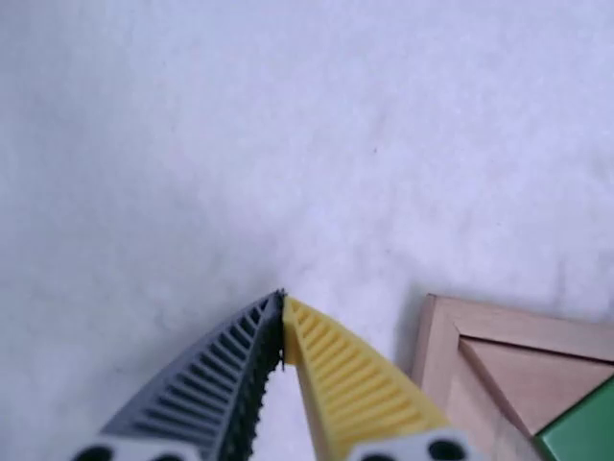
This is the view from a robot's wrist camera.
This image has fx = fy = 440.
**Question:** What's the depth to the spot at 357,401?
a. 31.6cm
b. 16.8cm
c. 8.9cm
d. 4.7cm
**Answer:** c

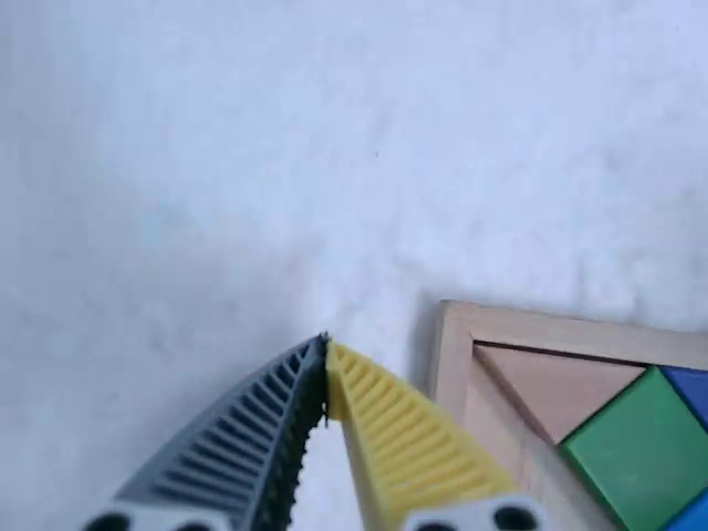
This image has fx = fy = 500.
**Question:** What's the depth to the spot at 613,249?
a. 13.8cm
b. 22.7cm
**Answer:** a

